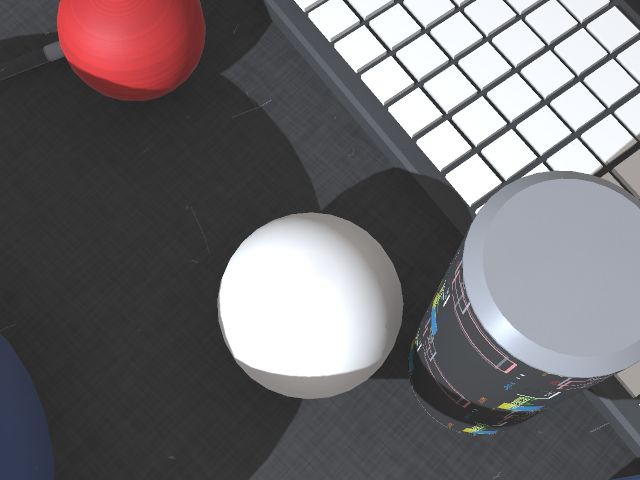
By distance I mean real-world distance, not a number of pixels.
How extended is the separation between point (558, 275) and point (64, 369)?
206 mm

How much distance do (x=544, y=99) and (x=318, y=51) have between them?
9.9 cm

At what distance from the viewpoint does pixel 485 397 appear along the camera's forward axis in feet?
0.792

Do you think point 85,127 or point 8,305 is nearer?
point 8,305

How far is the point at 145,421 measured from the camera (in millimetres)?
316

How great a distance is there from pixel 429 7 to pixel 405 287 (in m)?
0.124

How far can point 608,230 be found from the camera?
0.200 m

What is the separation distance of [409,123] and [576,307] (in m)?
0.162

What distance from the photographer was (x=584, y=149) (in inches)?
13.27

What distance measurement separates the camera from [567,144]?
0.341 metres

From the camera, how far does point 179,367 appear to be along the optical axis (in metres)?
0.323

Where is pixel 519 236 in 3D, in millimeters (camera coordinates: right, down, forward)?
(49, -1, 200)

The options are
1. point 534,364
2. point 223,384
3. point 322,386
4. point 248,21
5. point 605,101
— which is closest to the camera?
point 534,364

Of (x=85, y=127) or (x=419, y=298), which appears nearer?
(x=419, y=298)

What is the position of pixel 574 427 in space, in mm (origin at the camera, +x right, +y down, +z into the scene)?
(98, 72, 316)

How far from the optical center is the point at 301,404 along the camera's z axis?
319mm

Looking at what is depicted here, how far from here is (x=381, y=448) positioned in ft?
1.028
